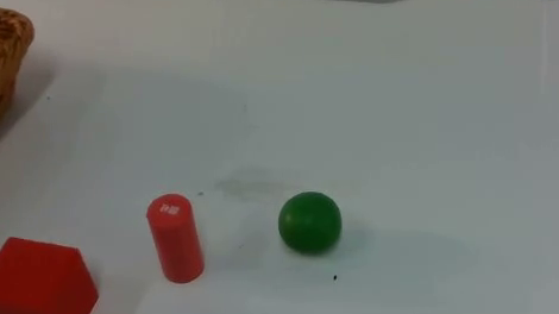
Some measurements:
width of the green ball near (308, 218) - 42 millimeters
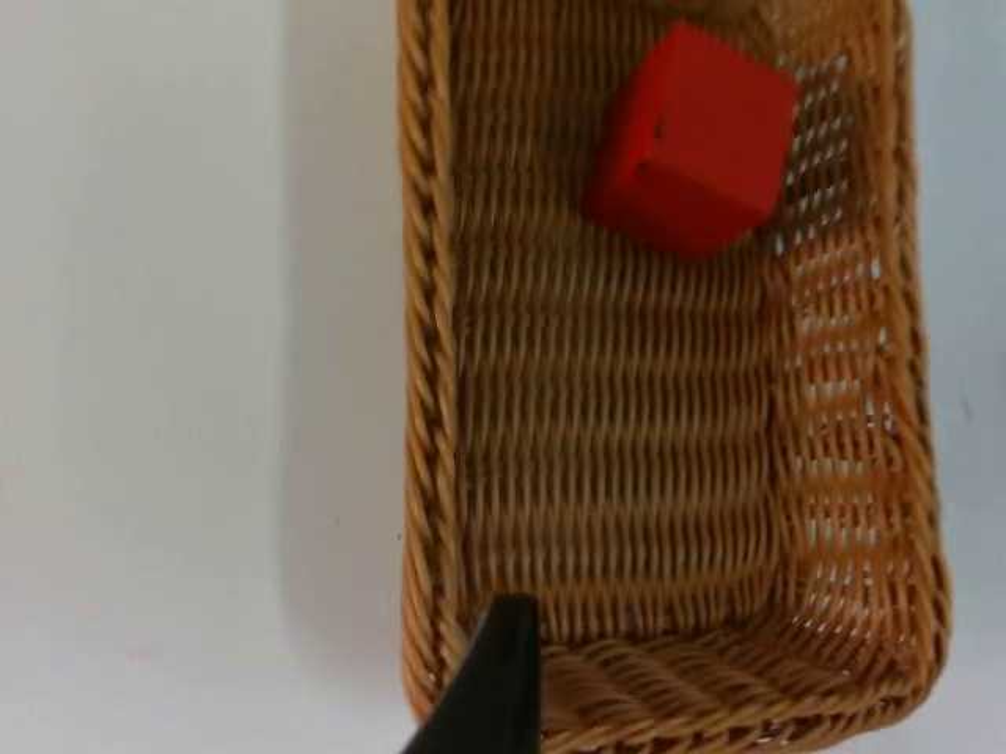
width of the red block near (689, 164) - 65 millimeters
